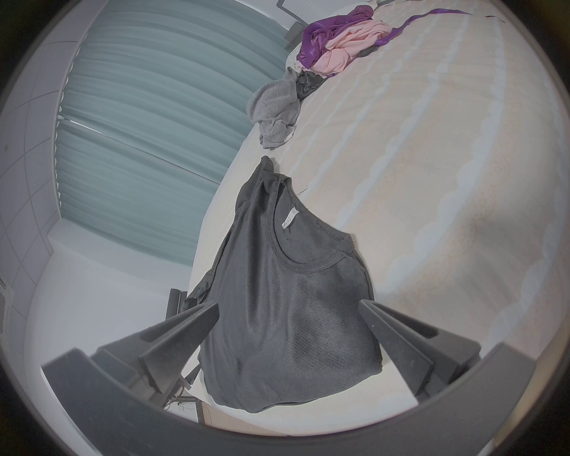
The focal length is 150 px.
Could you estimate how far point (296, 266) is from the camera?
0.572ft

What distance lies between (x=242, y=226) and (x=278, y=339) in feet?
0.872

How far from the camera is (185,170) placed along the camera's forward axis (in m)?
1.400

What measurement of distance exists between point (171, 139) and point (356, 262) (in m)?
1.797

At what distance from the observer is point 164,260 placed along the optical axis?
2092 mm

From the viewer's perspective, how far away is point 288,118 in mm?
344

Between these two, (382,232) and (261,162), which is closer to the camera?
(382,232)

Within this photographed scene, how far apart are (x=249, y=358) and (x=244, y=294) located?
10.1 cm

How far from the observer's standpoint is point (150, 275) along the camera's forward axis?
1.808 metres

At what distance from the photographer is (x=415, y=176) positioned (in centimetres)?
9.7

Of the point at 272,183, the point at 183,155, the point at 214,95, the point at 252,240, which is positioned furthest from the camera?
the point at 183,155

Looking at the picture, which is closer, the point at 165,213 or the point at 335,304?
the point at 335,304

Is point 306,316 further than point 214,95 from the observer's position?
No

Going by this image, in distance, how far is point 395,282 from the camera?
9.0 cm

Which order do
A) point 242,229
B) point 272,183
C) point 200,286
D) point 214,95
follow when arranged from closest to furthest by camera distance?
1. point 272,183
2. point 242,229
3. point 200,286
4. point 214,95

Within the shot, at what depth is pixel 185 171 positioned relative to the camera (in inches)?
55.47

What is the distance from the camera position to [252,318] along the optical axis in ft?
0.667

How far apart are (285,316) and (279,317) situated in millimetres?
11

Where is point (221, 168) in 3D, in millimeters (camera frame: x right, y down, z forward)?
(-675, -636, 1502)

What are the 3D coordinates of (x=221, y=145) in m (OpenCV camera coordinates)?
(-0.632, -0.824, 1.350)

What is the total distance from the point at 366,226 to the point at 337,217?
36 millimetres

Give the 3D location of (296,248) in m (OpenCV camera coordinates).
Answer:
(0.015, 0.024, 0.186)

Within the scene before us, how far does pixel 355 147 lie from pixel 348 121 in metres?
0.061
